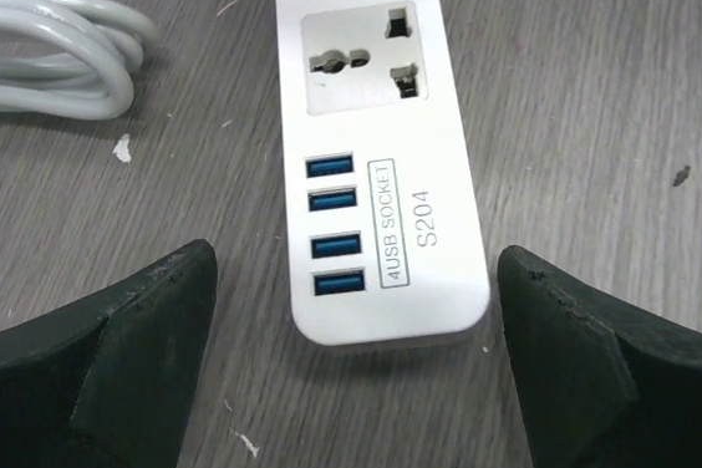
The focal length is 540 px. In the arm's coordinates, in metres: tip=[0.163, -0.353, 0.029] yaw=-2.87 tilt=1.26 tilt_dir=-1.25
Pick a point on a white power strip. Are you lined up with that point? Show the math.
White power strip: pixel (390, 284)
Where the gripper would land if lowered vertically: (357, 256)
Error right in the image ≈ 0.010 m
Error up in the image ≈ -0.012 m
Image right, in the arm's axes = (cos(yaw), sin(yaw)) = (cos(-2.87), sin(-2.87)) = (-0.963, -0.268)
Image up, in the arm's axes = (-sin(yaw), cos(yaw)) = (0.268, -0.963)
Move = error right · image right + error up · image up = 0.010 · (-0.963, -0.268) + (-0.012) · (0.268, -0.963) = (-0.013, 0.009) m
Goal = tip + move = (0.163, -0.353) + (-0.013, 0.009) = (0.150, -0.344) m
Distance to move = √((-0.013)² + 0.009²) = 0.016 m
Lined up (within 0.02 m)? 0.016 < 0.02, so yes
